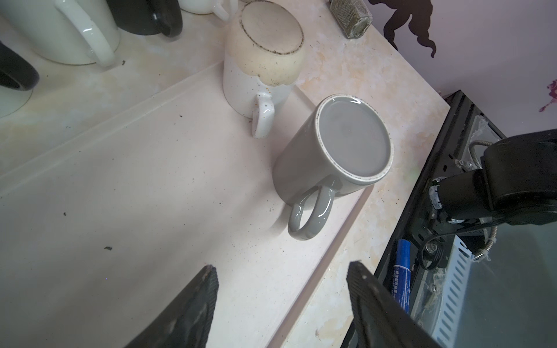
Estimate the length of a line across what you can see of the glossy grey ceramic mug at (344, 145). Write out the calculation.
True span ≈ 13.0 cm
Endpoints: (282, 199), (379, 116)
Span in pixels = √((379 − 282)² + (199 − 116)²) = 128 px
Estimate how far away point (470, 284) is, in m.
0.287
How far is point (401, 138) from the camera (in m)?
0.356
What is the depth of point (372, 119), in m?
0.172
